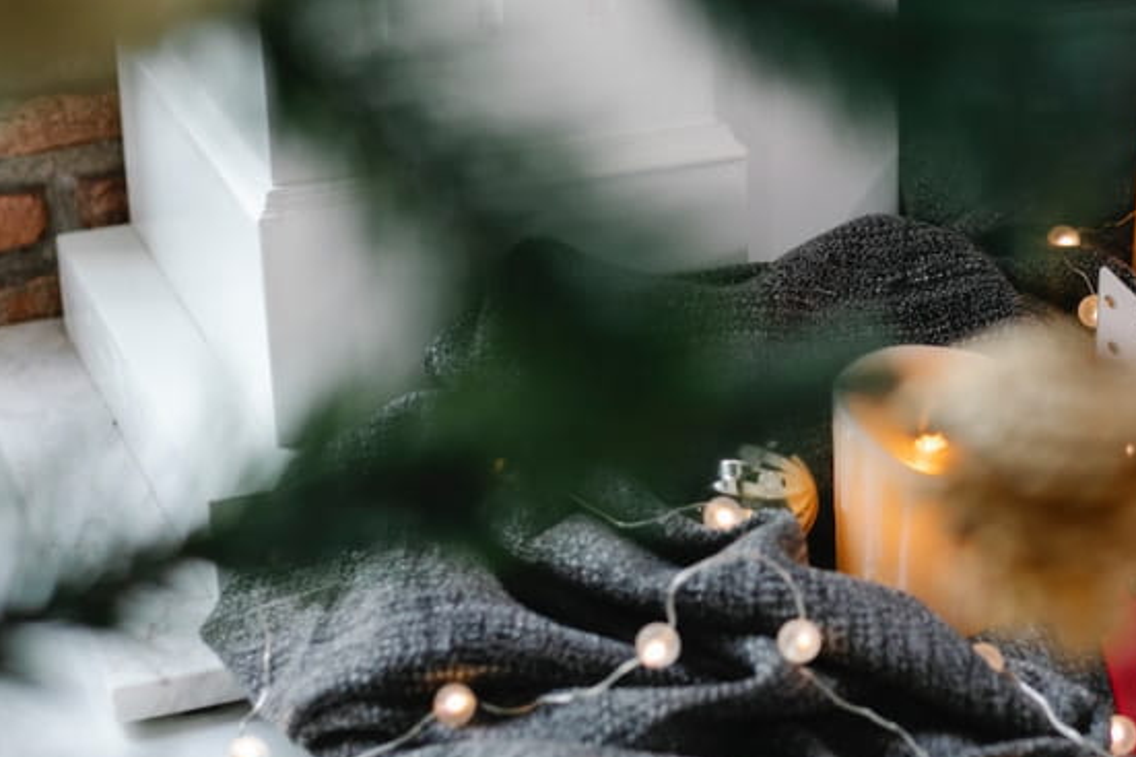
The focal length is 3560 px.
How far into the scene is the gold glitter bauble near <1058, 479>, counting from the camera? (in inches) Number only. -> 33.4
